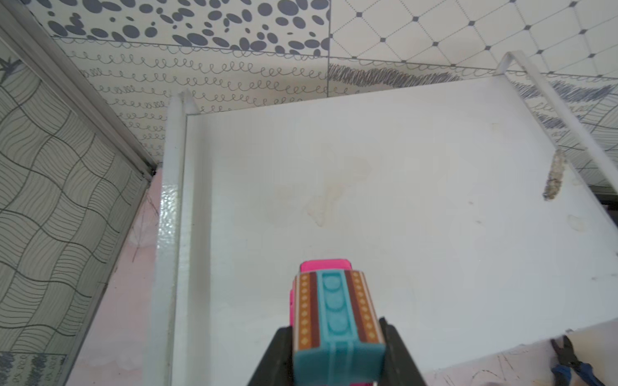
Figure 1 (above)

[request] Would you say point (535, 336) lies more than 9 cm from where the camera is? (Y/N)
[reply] Y
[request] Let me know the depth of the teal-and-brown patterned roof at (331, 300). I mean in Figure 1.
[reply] 8.7 cm
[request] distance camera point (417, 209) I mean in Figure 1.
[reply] 18.7 cm
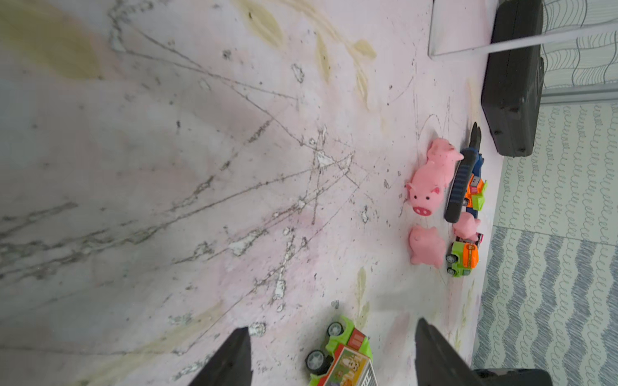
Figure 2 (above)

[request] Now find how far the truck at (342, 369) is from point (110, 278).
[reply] 13.1 cm
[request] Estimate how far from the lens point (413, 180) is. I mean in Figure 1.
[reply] 19.8 cm
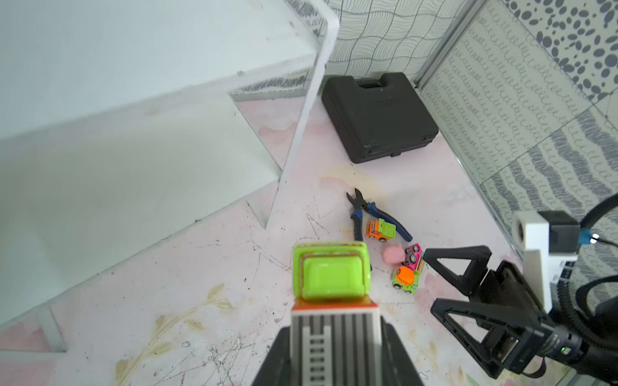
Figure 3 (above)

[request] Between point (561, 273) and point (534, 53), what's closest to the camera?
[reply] Point (561, 273)
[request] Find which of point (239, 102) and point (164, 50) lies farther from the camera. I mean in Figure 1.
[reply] Point (239, 102)
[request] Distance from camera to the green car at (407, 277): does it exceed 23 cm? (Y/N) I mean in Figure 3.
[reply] Y
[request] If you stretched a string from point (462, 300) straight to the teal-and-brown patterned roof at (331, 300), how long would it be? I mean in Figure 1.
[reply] 11.5 cm
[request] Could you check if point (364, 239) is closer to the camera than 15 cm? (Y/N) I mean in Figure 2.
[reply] N
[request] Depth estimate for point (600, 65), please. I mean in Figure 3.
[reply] 46.0 cm
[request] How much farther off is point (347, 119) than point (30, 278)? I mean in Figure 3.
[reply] 32.5 cm
